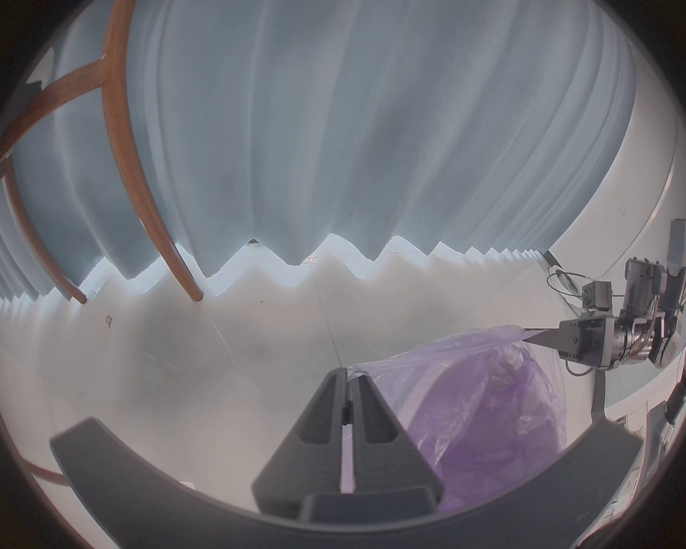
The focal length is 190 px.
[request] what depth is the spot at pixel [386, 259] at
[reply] 55.2 cm.
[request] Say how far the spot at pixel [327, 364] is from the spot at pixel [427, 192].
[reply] 49.2 cm.
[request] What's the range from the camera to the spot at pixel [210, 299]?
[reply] 32.8 cm.
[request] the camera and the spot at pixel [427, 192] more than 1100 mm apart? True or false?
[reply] False.
